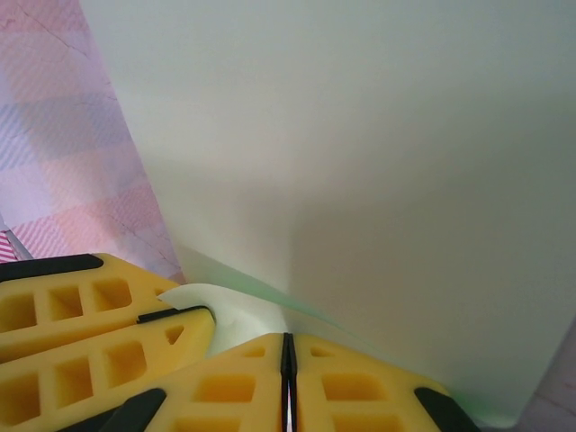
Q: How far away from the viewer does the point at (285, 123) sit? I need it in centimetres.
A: 6.2
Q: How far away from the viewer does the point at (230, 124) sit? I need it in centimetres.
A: 7.0
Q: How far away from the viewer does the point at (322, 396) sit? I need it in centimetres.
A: 6.1
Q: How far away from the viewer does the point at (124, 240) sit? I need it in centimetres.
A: 15.9
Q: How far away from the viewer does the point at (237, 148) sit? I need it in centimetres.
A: 7.2
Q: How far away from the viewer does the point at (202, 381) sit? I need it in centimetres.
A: 6.6
